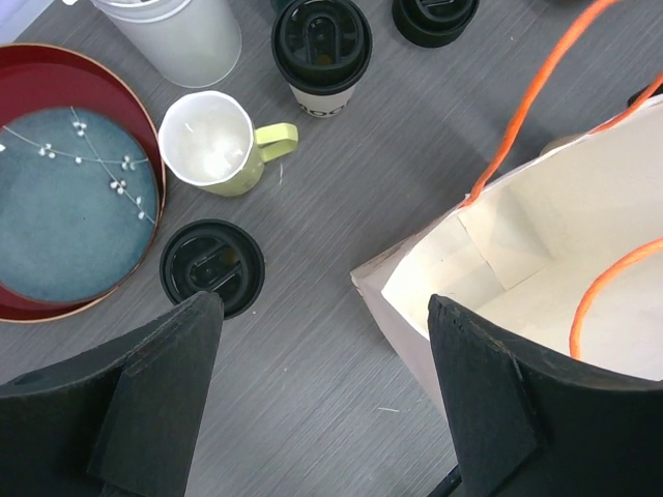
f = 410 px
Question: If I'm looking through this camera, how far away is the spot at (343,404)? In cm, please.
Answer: 45.9

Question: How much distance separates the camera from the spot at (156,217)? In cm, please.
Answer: 42.3

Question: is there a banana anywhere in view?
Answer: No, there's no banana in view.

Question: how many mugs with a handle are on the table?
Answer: just one

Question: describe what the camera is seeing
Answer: A gripper over a grey wood-look surface with a white bag with orange handles, a pale yellow-green mug, cups and black lids, and a red-rimmed blue plate or tray with a branch design.

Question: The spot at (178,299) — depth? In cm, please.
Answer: 33.8

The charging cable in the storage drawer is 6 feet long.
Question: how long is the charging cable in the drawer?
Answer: 6 feet

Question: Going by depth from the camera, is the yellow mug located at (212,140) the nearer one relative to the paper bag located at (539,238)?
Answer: yes

